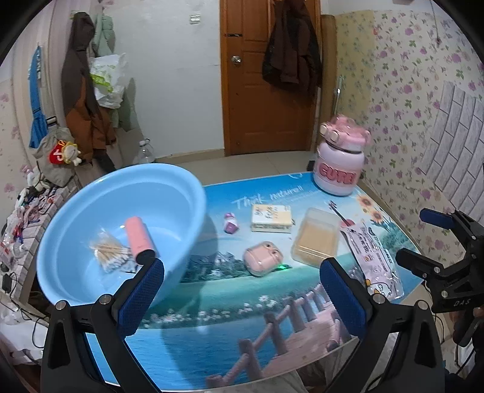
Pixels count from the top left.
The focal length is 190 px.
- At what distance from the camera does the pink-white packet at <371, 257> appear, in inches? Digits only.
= 8.8
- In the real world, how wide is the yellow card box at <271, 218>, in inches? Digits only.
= 2.5
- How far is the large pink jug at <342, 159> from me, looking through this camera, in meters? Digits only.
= 0.310
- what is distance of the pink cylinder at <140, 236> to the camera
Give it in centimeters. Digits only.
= 24.4
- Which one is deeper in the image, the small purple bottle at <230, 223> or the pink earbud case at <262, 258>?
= small purple bottle
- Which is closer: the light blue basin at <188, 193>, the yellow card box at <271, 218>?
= light blue basin
